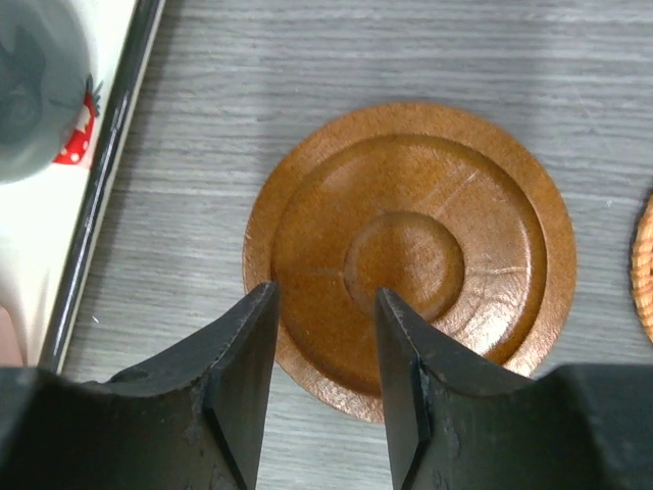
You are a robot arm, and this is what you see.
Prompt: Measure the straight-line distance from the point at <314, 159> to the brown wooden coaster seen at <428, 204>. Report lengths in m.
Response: 0.039

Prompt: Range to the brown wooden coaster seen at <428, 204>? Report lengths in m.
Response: 0.140

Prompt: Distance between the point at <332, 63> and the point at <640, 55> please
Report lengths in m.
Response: 0.098

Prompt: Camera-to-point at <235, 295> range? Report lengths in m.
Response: 0.166

